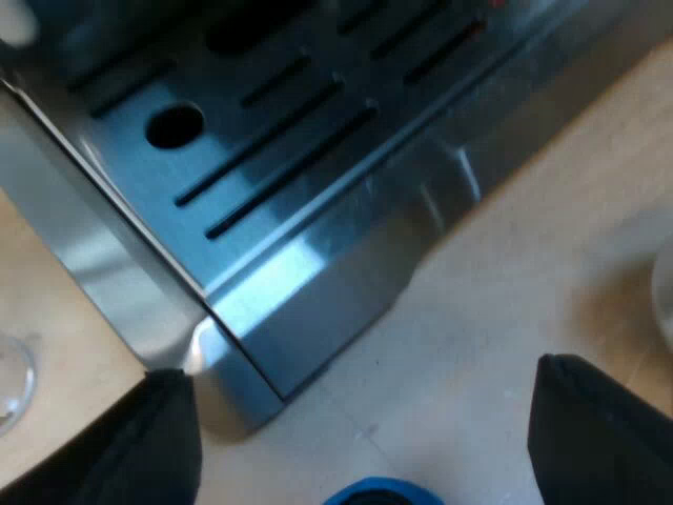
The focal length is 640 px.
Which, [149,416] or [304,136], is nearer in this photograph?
[149,416]

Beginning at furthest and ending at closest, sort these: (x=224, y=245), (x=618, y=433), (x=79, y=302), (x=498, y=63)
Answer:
(x=79, y=302)
(x=498, y=63)
(x=224, y=245)
(x=618, y=433)

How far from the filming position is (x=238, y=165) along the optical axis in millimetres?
195

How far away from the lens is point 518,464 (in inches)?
8.00

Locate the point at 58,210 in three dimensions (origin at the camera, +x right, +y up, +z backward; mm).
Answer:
(-88, 18, -198)

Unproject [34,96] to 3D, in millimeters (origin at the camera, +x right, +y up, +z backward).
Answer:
(-104, 58, -215)

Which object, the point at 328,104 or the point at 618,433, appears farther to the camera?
the point at 328,104

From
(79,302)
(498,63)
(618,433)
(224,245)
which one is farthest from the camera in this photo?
(79,302)

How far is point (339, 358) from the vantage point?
0.22m

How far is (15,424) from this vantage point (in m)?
0.23

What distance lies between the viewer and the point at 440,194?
0.20m

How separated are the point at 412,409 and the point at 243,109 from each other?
0.370 feet

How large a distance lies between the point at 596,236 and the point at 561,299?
0.03 metres

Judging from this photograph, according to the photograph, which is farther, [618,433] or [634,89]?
[634,89]

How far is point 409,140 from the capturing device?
19.4cm

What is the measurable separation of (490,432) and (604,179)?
0.11 meters

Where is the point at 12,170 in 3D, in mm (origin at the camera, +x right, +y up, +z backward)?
(-108, 32, -208)

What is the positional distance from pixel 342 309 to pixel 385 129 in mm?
57

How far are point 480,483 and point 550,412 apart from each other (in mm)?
102

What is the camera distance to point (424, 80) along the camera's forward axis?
20.3 centimetres

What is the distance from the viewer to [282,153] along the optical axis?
0.20 m

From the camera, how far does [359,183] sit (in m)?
0.19

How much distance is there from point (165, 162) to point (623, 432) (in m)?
0.15
